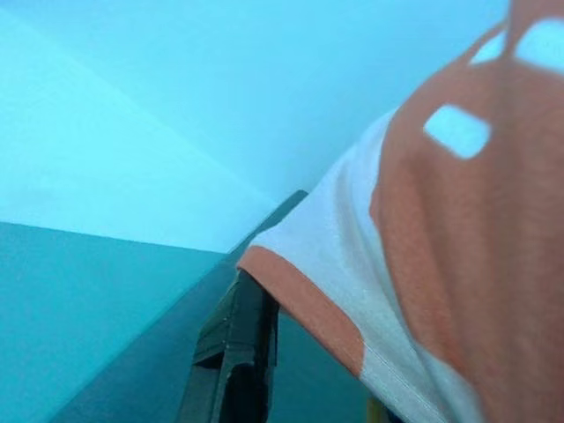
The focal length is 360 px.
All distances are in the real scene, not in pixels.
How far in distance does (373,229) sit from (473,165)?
0.85 inches

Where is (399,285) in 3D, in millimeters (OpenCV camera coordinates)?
(21, 14, 65)

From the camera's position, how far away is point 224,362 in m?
0.066

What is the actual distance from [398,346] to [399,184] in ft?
0.100

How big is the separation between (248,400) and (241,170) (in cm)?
84.1

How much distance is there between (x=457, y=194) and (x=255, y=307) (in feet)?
0.147

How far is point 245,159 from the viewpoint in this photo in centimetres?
87.3

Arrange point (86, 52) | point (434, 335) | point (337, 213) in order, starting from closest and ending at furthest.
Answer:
point (434, 335) → point (337, 213) → point (86, 52)

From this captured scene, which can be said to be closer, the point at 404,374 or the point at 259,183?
the point at 404,374

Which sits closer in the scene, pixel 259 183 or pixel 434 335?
pixel 434 335

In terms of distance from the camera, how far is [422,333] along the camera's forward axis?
0.062 metres

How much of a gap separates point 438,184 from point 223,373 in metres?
0.052

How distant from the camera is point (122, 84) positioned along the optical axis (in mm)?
807

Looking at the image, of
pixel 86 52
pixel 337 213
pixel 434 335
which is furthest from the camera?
pixel 86 52

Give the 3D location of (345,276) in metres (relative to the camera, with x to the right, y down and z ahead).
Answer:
(0.013, 0.014, 0.074)

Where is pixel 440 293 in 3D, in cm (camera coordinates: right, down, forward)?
(2.7, 1.4, 6.2)

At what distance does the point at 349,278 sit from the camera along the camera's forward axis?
0.240ft

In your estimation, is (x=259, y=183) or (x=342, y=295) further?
(x=259, y=183)

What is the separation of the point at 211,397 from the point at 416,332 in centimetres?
3.9

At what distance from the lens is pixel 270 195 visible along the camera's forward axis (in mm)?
892

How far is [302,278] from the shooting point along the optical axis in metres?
0.080

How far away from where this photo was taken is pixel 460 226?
0.201 feet

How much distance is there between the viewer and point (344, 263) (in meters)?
0.075
